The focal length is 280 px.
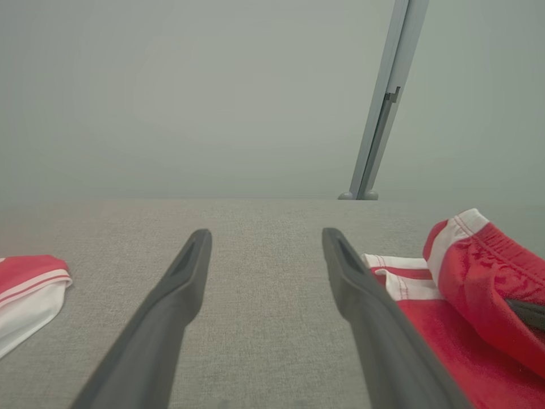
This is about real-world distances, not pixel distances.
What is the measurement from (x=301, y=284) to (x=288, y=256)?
0.041 m

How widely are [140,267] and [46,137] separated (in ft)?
1.666

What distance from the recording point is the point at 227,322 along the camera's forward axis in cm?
21.2

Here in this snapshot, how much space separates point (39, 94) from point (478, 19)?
0.910 m

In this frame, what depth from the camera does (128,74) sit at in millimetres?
543

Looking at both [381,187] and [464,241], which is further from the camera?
[381,187]

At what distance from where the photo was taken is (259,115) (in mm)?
619

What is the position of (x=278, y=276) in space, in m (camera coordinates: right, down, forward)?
(0.006, 0.068, 0.260)

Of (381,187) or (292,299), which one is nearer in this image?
(292,299)

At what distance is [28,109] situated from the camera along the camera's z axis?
1.770ft

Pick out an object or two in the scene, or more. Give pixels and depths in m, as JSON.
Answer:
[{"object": "metal post", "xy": [381, 113], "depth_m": 0.672}, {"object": "shorts", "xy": [453, 353], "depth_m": 0.188}]

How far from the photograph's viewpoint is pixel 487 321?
0.179 meters

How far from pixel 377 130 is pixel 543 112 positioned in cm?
44.6

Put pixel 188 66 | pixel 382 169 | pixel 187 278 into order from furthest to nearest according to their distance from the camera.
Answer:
pixel 382 169 > pixel 188 66 > pixel 187 278

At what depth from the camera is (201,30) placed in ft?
1.740

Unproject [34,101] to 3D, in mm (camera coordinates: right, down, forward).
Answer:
(-467, -202, 536)

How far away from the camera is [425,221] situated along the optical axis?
381mm

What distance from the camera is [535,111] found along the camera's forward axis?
698 mm
